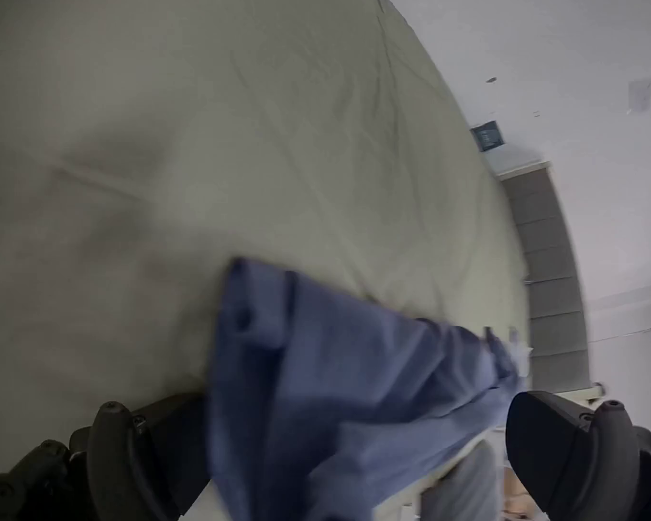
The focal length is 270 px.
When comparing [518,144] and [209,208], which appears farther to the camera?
[518,144]

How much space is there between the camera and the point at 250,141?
0.143 m

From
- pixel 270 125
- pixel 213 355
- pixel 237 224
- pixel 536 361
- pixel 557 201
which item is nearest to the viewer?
pixel 213 355

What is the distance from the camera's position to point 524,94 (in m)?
0.830

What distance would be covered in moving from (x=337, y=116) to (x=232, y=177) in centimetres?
13.2

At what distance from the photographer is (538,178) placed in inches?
43.35

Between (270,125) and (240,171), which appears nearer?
(240,171)

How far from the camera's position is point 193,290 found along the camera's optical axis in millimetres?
108

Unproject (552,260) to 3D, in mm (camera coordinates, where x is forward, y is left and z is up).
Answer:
(964, -1046, 7)

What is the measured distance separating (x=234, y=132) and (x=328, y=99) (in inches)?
4.53

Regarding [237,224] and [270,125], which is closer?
[237,224]

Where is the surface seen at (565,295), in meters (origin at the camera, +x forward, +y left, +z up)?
(0.897, -1.077, -0.160)

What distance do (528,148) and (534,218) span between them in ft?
1.343

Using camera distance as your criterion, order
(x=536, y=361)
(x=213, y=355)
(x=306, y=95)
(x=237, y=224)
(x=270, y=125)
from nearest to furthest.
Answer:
(x=213, y=355) < (x=237, y=224) < (x=270, y=125) < (x=306, y=95) < (x=536, y=361)

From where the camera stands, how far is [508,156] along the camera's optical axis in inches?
46.56

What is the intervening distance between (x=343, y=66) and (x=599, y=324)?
1551 millimetres

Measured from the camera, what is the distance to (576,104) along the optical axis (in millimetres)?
750

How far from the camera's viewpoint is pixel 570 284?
0.899 m

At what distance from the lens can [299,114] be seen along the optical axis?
0.180m

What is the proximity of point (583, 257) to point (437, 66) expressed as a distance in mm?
1216

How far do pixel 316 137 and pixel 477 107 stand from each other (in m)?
1.202

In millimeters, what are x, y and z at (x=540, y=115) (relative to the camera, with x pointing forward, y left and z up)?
(891, -990, 716)

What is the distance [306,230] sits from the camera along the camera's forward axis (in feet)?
0.548
